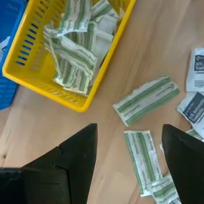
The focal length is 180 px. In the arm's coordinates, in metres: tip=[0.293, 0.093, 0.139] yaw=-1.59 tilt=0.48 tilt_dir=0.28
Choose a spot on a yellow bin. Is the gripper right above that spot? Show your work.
Yellow bin: pixel (46, 85)
Where the gripper would land: (139, 128)
Error right in the picture ≈ -0.112 m
Error up in the picture ≈ 0.055 m
Picture right, in the arm's axes = (cos(yaw), sin(yaw)) = (cos(-1.59), sin(-1.59)) = (-0.019, -1.000)
Picture up, in the arm's axes = (-sin(yaw), cos(yaw)) = (1.000, -0.019)
Move = error right × picture right + error up × picture up = -0.112 × (-0.019, -1.000) + 0.055 × (1.000, -0.019) = (0.057, 0.111) m
Goal = tip + move = (0.293, 0.093) + (0.057, 0.111) = (0.350, 0.204) m
Distance to move = √(0.057² + 0.111²) = 0.125 m
Lined up (within 0.02 m)? 0.125 ≥ 0.02, so no
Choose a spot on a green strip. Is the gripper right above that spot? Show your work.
Green strip: pixel (142, 156)
Where the gripper would land: (139, 128)
Error right in the picture ≈ 0.003 m
Error up in the picture ≈ -0.036 m
Picture right, in the arm's axes = (cos(yaw), sin(yaw)) = (cos(-1.59), sin(-1.59)) = (-0.019, -1.000)
Picture up, in the arm's axes = (-sin(yaw), cos(yaw)) = (1.000, -0.019)
Move = error right × picture right + error up × picture up = 0.003 × (-0.019, -1.000) + (-0.036) × (1.000, -0.019) = (-0.036, -0.002) m
Goal = tip + move = (0.293, 0.093) + (-0.036, -0.002) = (0.257, 0.091) m
Distance to move = √((-0.036)² + (-0.002)²) = 0.036 m
Lined up (within 0.02 m)? 0.036 ≥ 0.02, so no
